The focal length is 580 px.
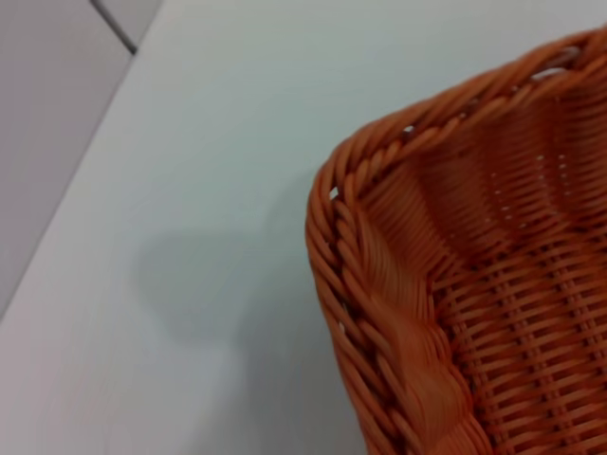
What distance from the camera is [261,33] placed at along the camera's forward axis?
0.938 feet

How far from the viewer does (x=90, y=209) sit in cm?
28.0

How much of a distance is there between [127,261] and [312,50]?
0.133 meters

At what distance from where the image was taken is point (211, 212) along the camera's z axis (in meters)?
0.267

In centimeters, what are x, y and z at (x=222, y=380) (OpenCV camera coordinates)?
(-3.2, 6.5, 24.8)

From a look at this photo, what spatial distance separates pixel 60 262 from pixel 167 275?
0.055 metres

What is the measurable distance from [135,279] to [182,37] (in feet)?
0.409

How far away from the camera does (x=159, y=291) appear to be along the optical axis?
262mm

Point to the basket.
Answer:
(447, 285)

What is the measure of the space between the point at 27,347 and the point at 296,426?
0.429 ft

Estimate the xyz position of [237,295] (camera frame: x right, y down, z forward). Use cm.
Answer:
(-2.6, 2.9, 25.5)

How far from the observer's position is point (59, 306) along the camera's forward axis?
0.889 ft

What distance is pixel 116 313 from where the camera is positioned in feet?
0.866

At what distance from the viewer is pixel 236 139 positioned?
274 millimetres

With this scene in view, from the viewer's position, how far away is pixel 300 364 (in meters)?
0.242
